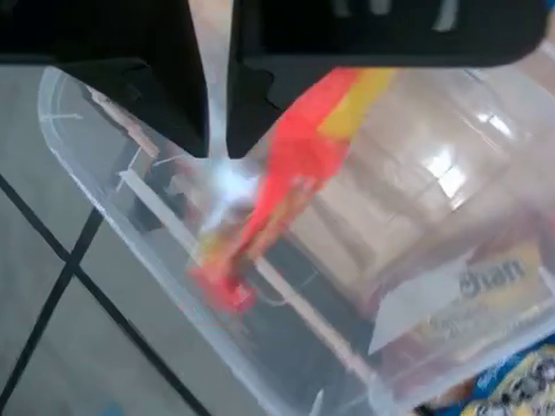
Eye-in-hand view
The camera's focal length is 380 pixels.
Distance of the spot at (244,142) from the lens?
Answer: It's roughly 9 centimeters from the lens.
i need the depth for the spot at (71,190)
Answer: I'd estimate 185 centimeters.
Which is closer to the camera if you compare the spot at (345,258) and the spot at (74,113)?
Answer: The spot at (74,113).
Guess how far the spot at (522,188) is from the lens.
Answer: The camera is 25 centimeters from the spot at (522,188).
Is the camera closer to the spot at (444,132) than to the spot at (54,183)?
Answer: yes
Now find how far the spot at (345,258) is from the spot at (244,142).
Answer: Around 22 centimeters.
